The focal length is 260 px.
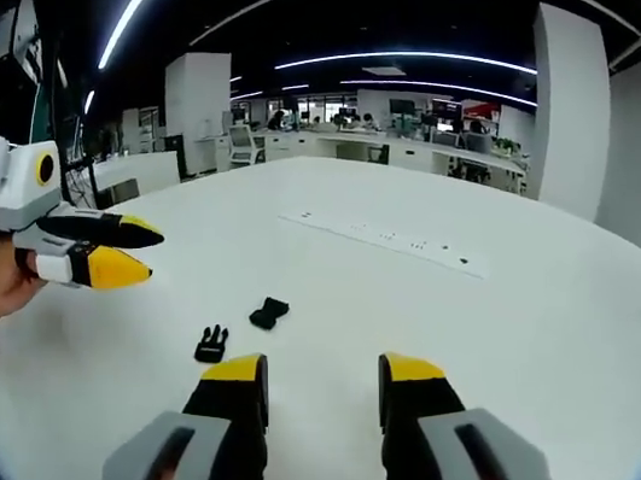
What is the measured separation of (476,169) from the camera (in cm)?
272.9

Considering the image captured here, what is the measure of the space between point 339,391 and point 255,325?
0.088 metres

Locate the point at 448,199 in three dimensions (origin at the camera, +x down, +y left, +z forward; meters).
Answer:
(-0.091, -0.279, 0.510)

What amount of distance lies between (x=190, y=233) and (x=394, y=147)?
2.189 m

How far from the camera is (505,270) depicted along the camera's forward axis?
10.03 inches

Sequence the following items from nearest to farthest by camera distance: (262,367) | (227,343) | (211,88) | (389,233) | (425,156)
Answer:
(262,367)
(227,343)
(389,233)
(425,156)
(211,88)

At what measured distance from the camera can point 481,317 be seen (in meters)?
0.188

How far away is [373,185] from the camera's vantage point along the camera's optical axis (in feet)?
1.913

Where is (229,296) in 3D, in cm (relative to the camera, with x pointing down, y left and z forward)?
(5.2, 8.6, 22.9)

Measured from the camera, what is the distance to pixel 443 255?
28.6 cm

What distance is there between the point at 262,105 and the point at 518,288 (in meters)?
6.155

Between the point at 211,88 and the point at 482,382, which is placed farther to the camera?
the point at 211,88

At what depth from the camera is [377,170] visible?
76.6 cm

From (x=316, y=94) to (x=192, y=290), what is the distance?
583.1cm

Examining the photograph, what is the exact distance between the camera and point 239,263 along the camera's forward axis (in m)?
0.282

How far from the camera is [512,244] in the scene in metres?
0.322
